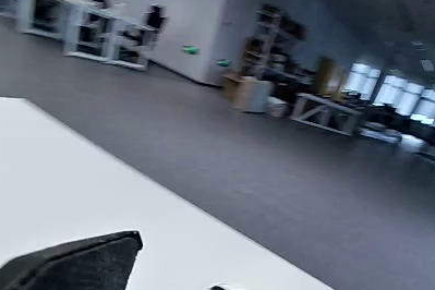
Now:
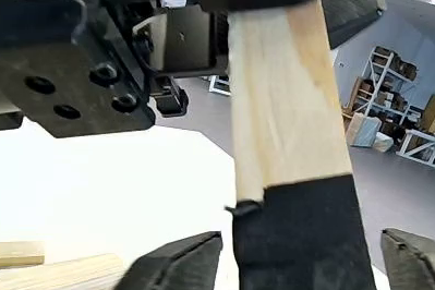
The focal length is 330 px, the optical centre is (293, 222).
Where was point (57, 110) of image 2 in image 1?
moved
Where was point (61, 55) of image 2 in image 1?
out of view
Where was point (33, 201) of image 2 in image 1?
out of view
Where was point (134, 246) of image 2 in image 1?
out of view
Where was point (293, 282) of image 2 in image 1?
moved
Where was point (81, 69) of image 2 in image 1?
moved
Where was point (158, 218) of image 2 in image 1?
out of view
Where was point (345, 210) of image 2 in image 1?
moved
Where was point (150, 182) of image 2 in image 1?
out of view
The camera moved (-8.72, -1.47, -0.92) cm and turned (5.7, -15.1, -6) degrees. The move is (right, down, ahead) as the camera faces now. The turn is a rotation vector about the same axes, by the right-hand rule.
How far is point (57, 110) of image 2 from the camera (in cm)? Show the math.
Match in image 1: it moved, so can't triangulate
Depth: about 9.1 cm
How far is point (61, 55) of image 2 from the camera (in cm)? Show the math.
Match in image 1: out of view, so can't triangulate
Depth: about 7.3 cm
